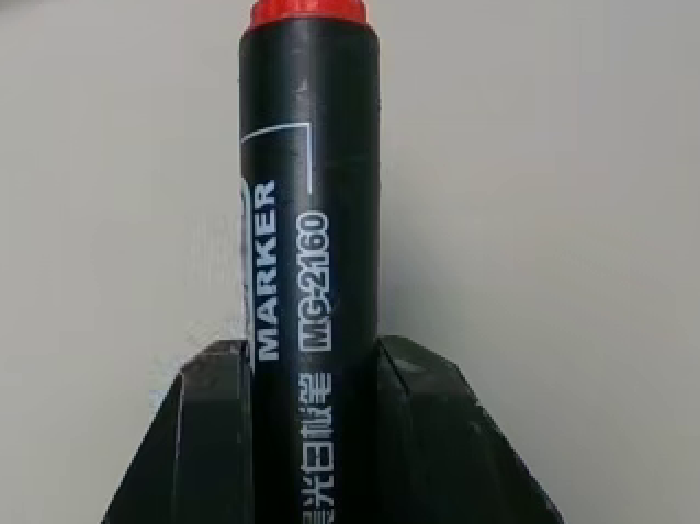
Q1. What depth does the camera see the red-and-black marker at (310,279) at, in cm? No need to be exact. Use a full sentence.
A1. The depth of the red-and-black marker at (310,279) is 11 centimeters.

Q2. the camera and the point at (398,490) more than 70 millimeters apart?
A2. Yes.

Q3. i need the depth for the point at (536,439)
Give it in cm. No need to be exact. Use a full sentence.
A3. The camera sees the point at (536,439) at a depth of 21 centimeters.

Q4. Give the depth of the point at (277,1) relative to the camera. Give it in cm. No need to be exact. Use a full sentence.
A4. The distance between the lens and the point at (277,1) is 11 centimeters.

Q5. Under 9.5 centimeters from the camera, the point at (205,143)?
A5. No.

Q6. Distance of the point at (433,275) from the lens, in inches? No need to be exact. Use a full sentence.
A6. The point at (433,275) lies at roughly 8 inches from the camera.

